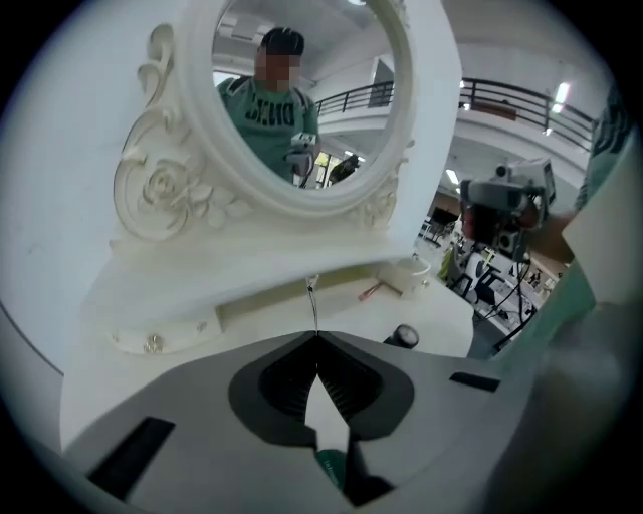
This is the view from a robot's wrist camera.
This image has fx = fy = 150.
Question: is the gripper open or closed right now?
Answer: mostly closed, holding something

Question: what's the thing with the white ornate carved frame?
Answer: a mirror

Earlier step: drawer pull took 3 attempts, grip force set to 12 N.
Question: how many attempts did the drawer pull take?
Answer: The drawer pull took 3 attempts.

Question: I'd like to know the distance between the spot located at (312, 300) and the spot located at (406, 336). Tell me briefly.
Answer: roughly 18.6 cm

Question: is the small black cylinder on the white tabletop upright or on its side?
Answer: on its side

